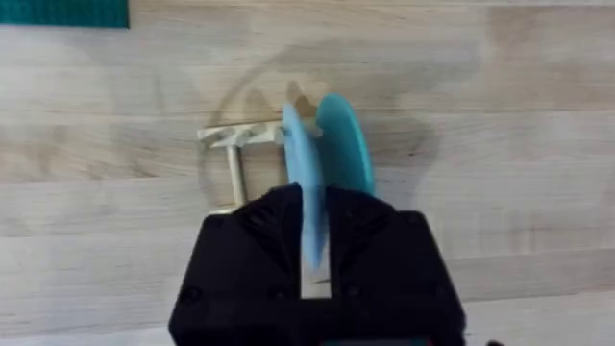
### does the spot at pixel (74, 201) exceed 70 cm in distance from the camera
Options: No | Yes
No

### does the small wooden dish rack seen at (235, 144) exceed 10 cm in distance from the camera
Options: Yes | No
Yes

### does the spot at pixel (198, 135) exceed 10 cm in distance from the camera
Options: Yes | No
Yes

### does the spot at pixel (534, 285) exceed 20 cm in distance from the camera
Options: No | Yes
Yes

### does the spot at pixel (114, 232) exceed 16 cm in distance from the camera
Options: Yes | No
Yes

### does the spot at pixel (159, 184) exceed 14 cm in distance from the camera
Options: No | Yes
Yes

